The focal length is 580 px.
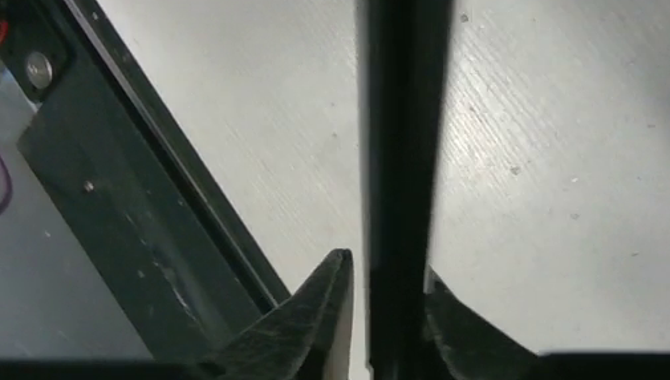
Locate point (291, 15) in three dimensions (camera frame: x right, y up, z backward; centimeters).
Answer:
(-2.8, 11.6, -38.7)

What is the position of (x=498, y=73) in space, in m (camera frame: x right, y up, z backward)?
(0.095, 0.067, -0.327)

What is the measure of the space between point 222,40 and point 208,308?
0.693ft

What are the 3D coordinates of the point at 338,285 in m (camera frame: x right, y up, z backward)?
(0.001, -0.019, -0.117)

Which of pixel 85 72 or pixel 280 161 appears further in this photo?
pixel 85 72

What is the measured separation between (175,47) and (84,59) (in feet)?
0.311

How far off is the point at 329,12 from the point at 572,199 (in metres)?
0.191

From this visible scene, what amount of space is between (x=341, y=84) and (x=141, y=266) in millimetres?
248

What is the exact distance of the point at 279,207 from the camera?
1.392ft

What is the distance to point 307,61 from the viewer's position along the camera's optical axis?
388mm

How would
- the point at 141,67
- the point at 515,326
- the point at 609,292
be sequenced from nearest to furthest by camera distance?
the point at 609,292, the point at 515,326, the point at 141,67

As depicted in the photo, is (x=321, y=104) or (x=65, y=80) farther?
(x=65, y=80)

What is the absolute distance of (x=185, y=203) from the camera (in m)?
0.465

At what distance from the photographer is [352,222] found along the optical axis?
39.7 cm

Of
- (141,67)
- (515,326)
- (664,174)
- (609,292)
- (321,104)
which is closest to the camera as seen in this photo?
(664,174)

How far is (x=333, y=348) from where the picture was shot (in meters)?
0.092

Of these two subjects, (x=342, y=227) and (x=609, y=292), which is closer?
(x=609, y=292)

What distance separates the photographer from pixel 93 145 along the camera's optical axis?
1.641 ft

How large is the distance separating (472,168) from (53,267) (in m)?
0.419

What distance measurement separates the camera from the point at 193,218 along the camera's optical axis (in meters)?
0.464

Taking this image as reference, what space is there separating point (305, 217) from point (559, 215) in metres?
0.175

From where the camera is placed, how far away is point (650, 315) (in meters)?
0.312

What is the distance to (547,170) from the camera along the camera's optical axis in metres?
0.325
